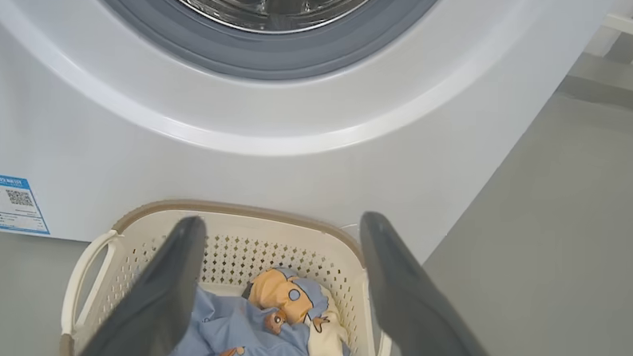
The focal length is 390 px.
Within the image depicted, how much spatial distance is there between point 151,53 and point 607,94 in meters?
1.33

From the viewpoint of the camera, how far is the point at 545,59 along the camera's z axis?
33.3 centimetres

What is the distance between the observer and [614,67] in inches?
48.71

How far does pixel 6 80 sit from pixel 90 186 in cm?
13.8

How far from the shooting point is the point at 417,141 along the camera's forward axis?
39.1 centimetres

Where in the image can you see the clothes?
(253, 350)

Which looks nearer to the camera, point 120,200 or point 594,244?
point 120,200

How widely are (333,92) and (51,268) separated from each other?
1.352 feet

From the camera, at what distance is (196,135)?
14.91 inches

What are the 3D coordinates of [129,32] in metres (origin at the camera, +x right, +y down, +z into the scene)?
(-0.157, -0.122, 0.310)

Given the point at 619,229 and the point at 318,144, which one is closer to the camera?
the point at 318,144

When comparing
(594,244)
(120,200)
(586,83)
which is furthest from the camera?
(586,83)

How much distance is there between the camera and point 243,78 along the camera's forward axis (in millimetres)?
352

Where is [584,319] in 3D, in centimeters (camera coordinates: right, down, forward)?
(40.0, 21.2, 60.2)

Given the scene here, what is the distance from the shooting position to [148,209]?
0.41m

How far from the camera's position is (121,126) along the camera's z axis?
0.35 metres

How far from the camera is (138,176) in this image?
402 mm

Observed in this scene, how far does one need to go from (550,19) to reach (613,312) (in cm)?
53.8
